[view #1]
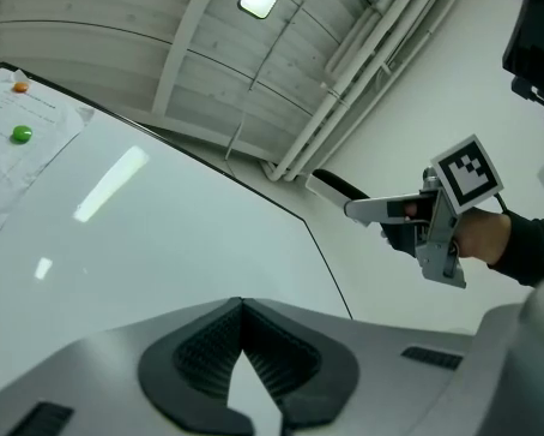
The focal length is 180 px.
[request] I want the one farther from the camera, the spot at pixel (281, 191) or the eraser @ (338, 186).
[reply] The spot at pixel (281, 191) is further.
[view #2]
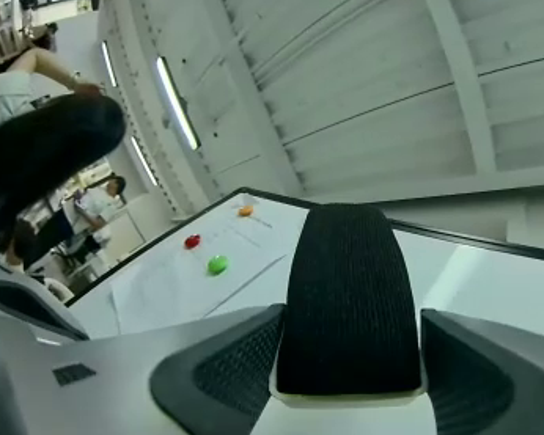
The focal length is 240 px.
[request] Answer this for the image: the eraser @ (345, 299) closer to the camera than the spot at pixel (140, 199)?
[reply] Yes
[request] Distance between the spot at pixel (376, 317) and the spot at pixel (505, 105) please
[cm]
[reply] 139 cm or so.
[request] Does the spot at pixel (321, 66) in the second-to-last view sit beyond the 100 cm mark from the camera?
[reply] Yes
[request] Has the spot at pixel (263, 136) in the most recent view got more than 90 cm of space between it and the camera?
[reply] Yes
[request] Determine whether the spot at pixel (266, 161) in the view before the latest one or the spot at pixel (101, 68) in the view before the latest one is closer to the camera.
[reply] That would be the spot at pixel (101, 68) in the view before the latest one.
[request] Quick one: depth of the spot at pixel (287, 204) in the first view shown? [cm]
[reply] The camera is 170 cm from the spot at pixel (287, 204) in the first view shown.
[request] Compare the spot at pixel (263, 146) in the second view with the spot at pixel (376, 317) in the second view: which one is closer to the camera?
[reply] The closer one is the spot at pixel (376, 317) in the second view.
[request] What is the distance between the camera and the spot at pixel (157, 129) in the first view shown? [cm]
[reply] That's 122 cm.
